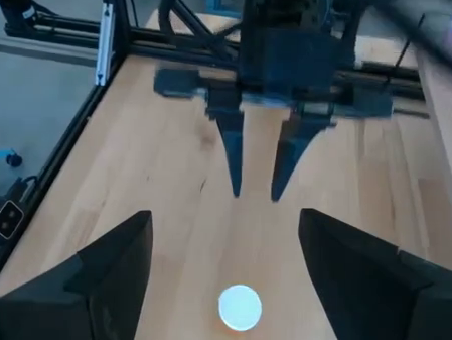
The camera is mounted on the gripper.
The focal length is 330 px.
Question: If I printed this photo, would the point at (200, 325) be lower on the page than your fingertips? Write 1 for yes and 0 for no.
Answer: 1

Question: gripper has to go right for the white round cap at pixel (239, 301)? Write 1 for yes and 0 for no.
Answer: 1

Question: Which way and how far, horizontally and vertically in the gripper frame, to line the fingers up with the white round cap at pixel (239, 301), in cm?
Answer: Right: 3.2 cm; down: 20.3 cm

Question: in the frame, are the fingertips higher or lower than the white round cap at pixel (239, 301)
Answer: Higher

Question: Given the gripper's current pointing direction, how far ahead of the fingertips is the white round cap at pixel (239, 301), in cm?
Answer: Approximately 18.5 cm

